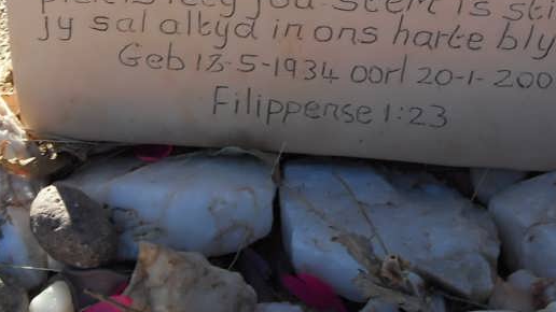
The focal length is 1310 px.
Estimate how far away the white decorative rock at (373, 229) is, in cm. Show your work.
Edges: (282, 233), (497, 233)
Real size ≈ 17.5 cm
Size in pixels = 497 - 282 = 215 px
Depth = focal length * real size / size in pixels = 1310 * 17.5 / 215 = 106.6 cm
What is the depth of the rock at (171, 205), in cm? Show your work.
Edges: (66, 181), (274, 175)
Real size ≈ 17.7 cm
Size in pixels = sqrt((274 - 66)^2 + (181 - 175)^2) = 208 px
Depth = focal length * real size / size in pixels = 1310 * 17.7 / 208 = 111.5 cm
